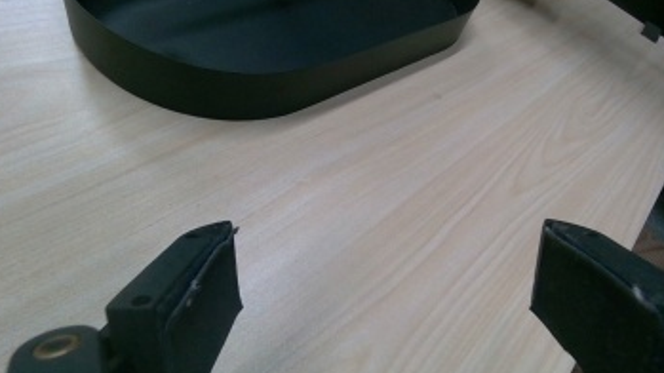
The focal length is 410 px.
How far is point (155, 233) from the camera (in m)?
0.16
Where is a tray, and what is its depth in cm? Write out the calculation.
Location: (223, 54)
Endpoints: (86, 55), (425, 55)
Span in the image = 425 − 86 = 339 px
Real span ≈ 20.1 cm
Depth = focal length × real span ÷ span in the image = 410 × 20.1 ÷ 339 = 24.3 cm
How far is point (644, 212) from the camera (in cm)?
27.1
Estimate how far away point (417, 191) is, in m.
0.22
